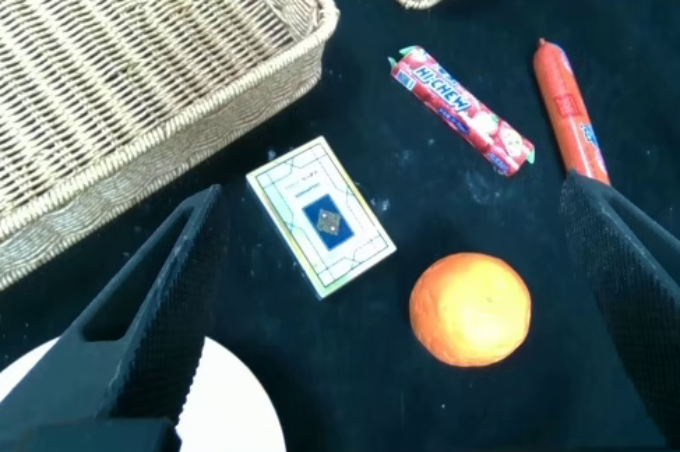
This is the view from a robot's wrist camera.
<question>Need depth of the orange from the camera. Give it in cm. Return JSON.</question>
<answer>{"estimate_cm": 25.2}</answer>
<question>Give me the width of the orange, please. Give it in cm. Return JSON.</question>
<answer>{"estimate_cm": 7.1}</answer>
